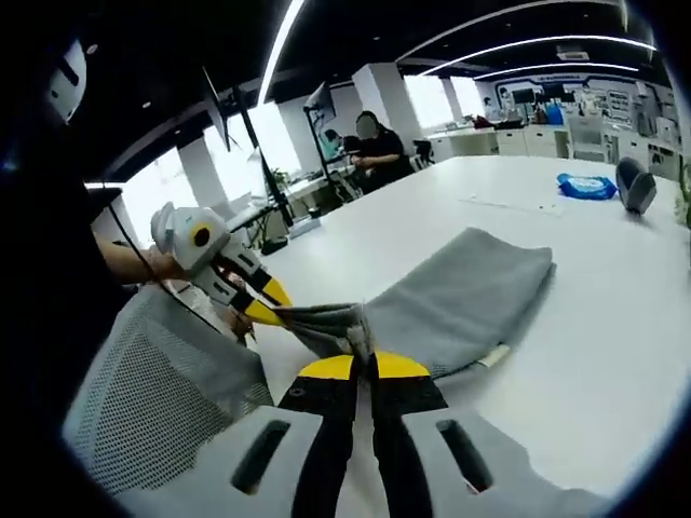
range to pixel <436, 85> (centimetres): 469.9
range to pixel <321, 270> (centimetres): 47.8
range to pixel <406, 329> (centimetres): 24.9
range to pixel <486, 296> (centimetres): 24.0
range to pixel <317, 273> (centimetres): 46.7
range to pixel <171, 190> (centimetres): 341.9
